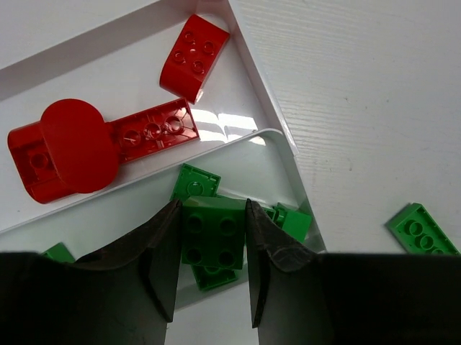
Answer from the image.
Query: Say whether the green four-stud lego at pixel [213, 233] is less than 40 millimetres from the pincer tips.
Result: Yes.
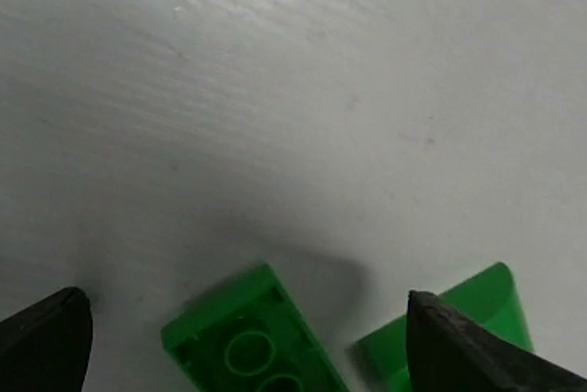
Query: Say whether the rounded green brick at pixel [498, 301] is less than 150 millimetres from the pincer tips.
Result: Yes.
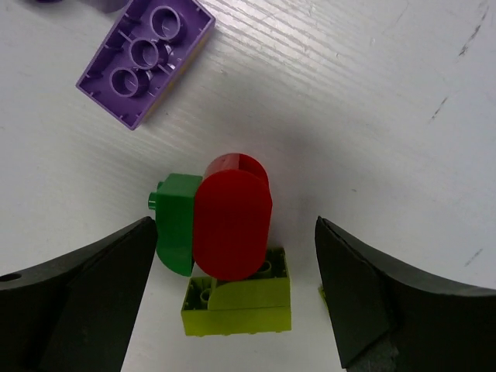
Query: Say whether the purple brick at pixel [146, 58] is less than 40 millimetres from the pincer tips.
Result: No.
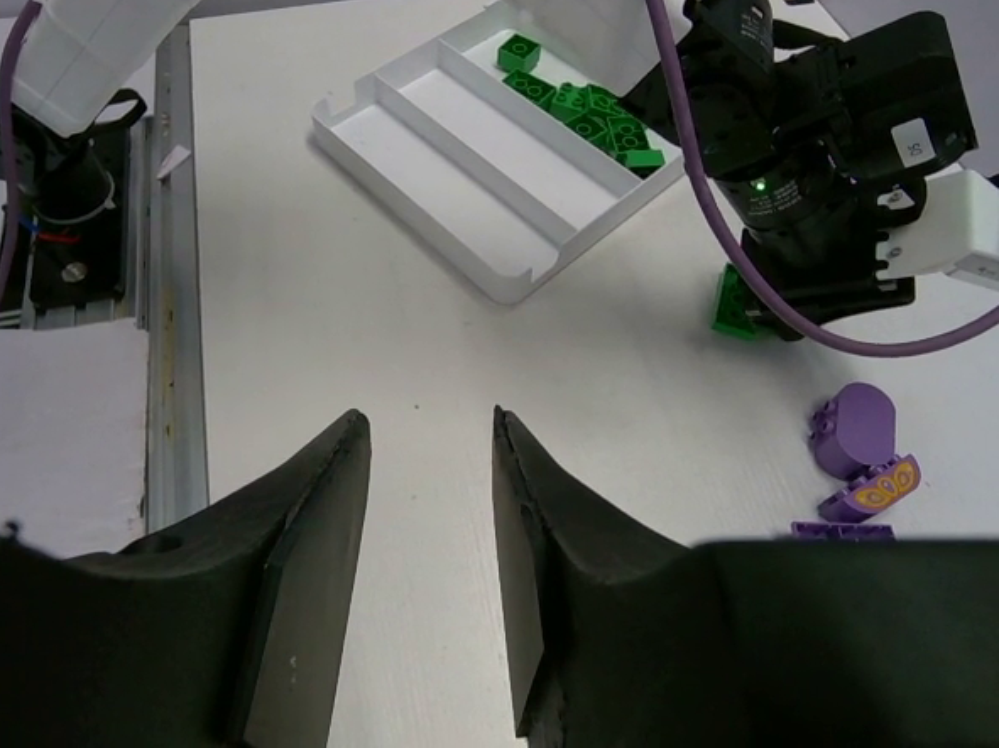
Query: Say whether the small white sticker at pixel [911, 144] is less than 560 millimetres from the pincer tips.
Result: Yes.
